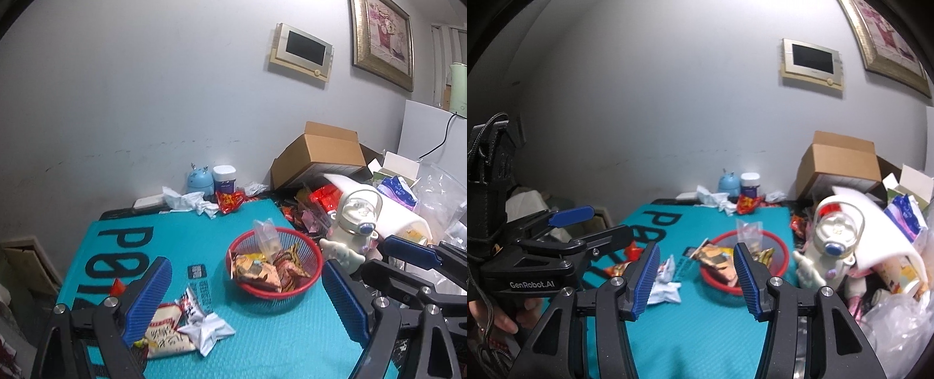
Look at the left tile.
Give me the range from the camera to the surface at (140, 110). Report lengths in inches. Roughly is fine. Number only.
21
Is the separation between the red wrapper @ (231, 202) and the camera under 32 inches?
Yes.
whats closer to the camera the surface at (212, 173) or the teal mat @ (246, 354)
teal mat @ (246, 354)
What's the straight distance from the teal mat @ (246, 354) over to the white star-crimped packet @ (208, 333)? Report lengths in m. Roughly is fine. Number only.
0.07
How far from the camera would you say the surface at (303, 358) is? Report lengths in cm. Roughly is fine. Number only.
22
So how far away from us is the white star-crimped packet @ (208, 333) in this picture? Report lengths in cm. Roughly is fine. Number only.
24
